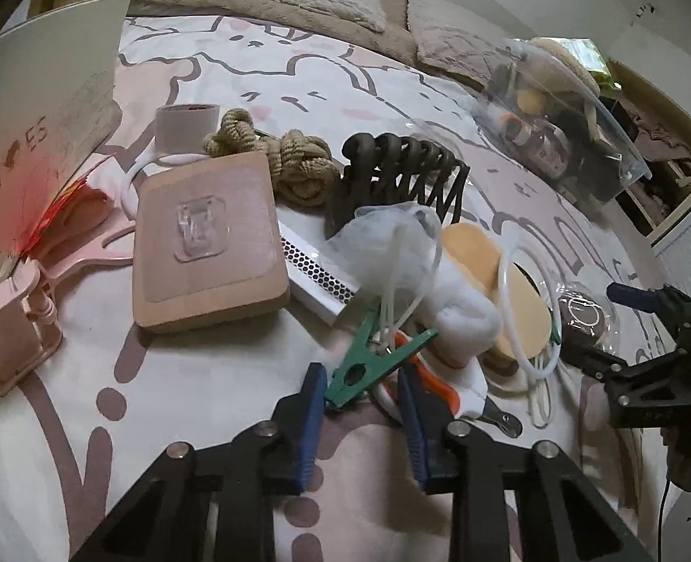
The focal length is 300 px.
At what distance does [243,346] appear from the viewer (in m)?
0.112

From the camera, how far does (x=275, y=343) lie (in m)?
0.117

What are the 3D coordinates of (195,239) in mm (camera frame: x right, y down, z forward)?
(-58, -16, 106)

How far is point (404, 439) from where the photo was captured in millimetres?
110

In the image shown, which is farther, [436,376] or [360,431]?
[436,376]

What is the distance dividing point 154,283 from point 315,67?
38.7cm

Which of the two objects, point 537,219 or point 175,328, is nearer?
point 175,328

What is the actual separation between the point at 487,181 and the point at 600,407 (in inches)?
10.79

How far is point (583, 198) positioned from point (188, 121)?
0.687 meters

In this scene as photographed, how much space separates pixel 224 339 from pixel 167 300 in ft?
0.090

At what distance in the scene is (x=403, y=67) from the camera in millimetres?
498

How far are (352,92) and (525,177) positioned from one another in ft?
1.017

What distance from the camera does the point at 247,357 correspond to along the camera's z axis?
0.110 m

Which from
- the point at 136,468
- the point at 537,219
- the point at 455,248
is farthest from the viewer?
the point at 537,219

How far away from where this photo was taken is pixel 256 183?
0.119 meters

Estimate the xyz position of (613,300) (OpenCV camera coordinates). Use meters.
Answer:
(0.248, 0.014, 0.194)

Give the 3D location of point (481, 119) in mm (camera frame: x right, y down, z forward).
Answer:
(261, -321, 482)

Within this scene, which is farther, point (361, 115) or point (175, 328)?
point (361, 115)

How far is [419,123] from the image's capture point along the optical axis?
34.0cm

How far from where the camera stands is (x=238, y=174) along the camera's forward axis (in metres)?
0.119

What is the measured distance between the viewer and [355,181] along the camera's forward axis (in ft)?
0.432

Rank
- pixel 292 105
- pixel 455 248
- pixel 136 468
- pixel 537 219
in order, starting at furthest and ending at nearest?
1. pixel 537 219
2. pixel 292 105
3. pixel 455 248
4. pixel 136 468

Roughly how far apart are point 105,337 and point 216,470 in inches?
3.00
